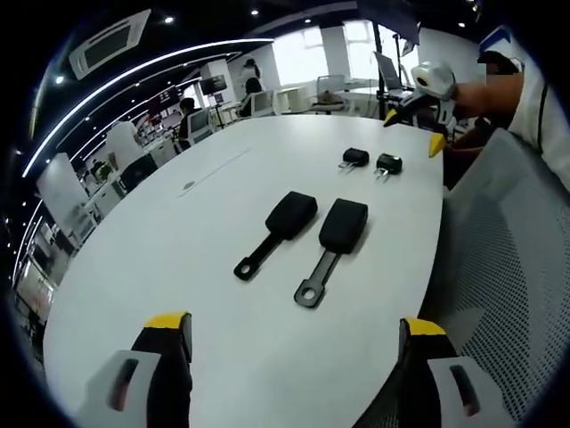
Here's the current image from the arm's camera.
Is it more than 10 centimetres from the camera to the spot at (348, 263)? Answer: yes
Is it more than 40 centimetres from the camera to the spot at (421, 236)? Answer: no
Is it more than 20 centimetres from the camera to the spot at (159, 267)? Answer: yes
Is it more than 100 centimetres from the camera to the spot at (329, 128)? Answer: no
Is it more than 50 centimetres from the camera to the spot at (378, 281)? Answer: no
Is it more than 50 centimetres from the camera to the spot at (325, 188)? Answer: no
